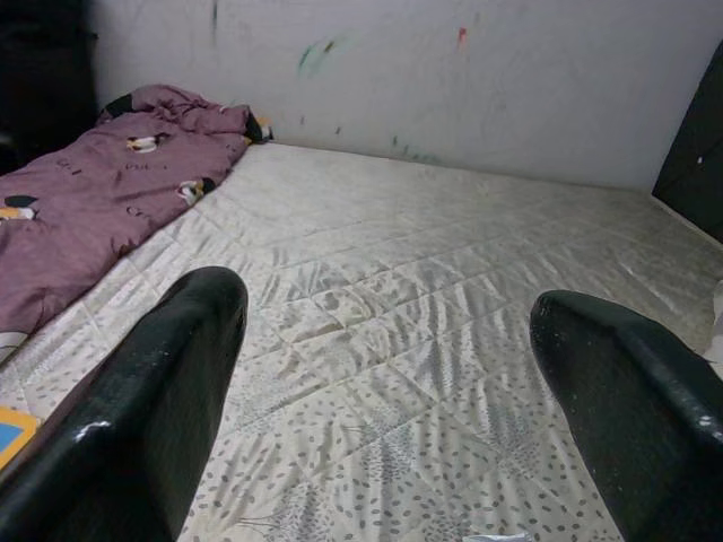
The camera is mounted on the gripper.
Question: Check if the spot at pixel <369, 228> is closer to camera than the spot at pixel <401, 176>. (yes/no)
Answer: yes

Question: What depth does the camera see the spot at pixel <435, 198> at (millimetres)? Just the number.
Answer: 1183

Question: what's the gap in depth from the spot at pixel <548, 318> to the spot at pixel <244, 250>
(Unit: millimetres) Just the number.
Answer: 743

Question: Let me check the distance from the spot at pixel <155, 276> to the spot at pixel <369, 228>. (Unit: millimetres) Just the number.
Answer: 437

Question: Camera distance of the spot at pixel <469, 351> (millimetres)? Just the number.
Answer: 660

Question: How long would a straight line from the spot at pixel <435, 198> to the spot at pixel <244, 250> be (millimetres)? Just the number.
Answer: 552

